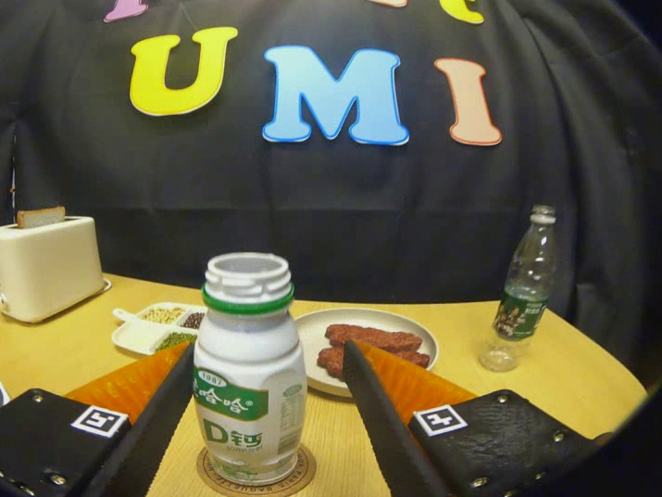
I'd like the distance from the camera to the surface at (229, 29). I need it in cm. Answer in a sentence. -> The camera is 56.9 centimetres from the surface at (229, 29).
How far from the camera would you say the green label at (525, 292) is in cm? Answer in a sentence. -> Its depth is about 27.4 centimetres.
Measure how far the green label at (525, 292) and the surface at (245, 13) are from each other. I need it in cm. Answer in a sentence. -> I'd say 93.6 centimetres.
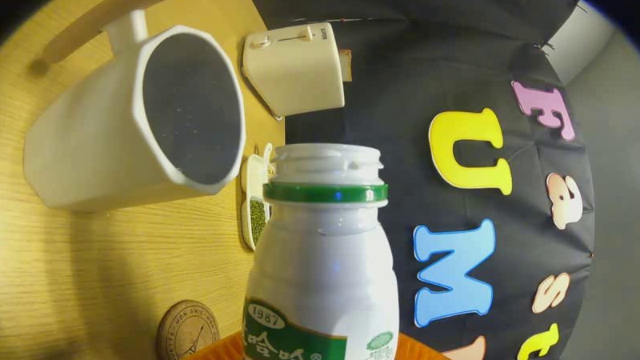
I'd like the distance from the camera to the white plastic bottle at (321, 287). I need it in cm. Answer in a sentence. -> The camera is 6.7 centimetres from the white plastic bottle at (321, 287).
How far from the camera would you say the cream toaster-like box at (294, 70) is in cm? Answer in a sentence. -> Its depth is about 38.8 centimetres.
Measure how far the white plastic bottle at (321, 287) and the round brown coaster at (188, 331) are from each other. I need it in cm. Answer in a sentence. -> I'd say 17.6 centimetres.
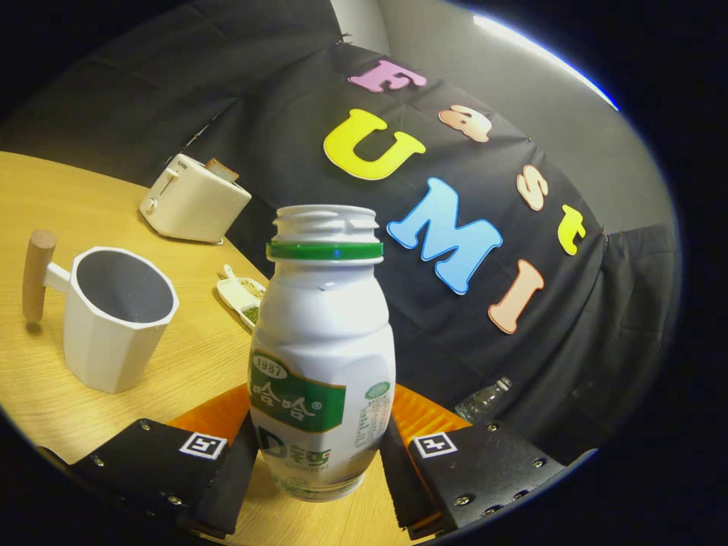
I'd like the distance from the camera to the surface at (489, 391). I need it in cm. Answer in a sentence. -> The camera is 33.1 centimetres from the surface at (489, 391).
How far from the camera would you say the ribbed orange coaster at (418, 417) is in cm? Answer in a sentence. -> Its depth is about 9.3 centimetres.
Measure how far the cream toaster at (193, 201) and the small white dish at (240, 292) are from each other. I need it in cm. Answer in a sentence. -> I'd say 22.6 centimetres.
